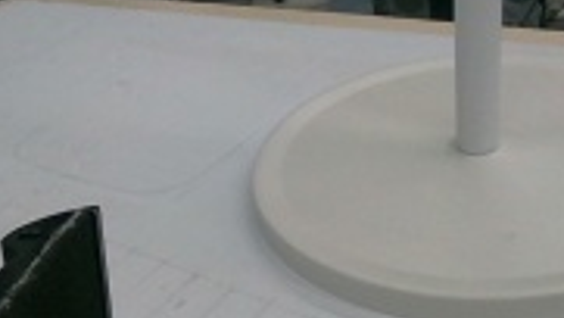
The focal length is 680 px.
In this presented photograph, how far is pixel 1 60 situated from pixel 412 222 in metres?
0.433

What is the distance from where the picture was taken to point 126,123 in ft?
1.383

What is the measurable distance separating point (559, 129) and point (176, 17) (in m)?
0.377

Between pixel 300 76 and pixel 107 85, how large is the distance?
0.462 ft

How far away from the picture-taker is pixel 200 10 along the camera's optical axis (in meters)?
0.604

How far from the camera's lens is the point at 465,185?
0.923 ft

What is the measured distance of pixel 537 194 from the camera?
10.51 inches

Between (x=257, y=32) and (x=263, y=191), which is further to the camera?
(x=257, y=32)

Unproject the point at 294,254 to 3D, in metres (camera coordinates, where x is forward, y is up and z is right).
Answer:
(0.264, -0.038, 0.005)

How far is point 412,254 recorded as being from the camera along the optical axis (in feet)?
0.816

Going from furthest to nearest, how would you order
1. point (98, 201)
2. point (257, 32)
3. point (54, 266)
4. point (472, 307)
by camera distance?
1. point (257, 32)
2. point (98, 201)
3. point (472, 307)
4. point (54, 266)

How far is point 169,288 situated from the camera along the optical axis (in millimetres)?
273

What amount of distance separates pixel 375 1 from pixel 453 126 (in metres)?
1.583

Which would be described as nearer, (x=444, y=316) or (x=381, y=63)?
(x=444, y=316)

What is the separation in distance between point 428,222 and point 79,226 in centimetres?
19.5

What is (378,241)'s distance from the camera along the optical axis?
258 mm

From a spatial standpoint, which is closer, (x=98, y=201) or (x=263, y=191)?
(x=263, y=191)

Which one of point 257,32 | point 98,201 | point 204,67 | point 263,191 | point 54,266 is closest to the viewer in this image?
point 54,266

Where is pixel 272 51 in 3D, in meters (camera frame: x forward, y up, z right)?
(0.484, 0.075, -0.006)

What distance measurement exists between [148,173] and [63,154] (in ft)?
0.224

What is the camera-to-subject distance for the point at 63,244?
0.273 ft

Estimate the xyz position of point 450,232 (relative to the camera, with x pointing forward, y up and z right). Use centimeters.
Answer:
(25.6, -2.8, 6.4)

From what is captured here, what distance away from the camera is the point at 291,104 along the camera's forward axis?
15.94 inches
